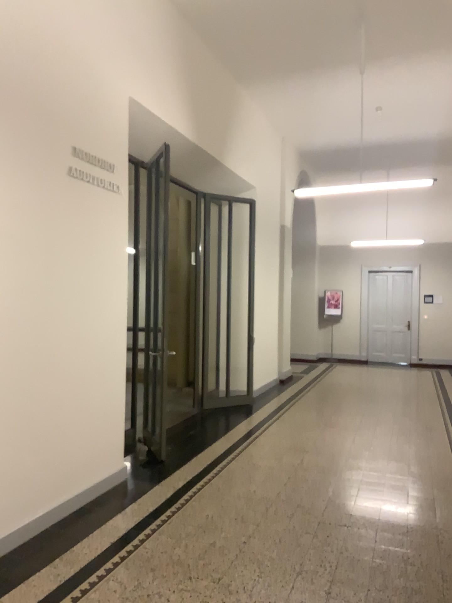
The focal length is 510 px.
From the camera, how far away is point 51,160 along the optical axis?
3.50 metres

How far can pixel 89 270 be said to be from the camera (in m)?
3.97

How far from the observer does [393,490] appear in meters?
4.24

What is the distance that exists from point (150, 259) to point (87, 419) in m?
1.52

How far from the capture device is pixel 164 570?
9.62ft

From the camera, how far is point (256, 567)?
298cm

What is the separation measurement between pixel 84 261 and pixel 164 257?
1.06 m

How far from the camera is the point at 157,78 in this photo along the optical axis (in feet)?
16.3

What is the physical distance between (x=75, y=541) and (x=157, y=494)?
865mm

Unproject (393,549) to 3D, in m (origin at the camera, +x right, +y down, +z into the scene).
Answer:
(1.09, 1.65, 3.28)

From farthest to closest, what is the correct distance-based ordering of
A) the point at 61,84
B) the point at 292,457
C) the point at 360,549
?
1. the point at 292,457
2. the point at 61,84
3. the point at 360,549

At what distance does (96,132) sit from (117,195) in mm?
565

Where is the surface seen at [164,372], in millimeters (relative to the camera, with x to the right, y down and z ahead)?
(-587, 753, 4930)

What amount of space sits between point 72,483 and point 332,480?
7.10 feet

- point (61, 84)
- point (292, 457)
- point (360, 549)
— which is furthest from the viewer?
point (292, 457)

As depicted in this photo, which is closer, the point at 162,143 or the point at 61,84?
the point at 61,84

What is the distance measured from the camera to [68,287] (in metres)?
3.71

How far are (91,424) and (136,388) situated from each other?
686 mm

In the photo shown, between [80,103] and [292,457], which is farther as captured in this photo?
[292,457]

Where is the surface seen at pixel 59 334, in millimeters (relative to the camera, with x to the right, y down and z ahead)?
(-1186, 282, 3611)

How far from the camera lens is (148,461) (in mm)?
4688

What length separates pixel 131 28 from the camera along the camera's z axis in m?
4.51
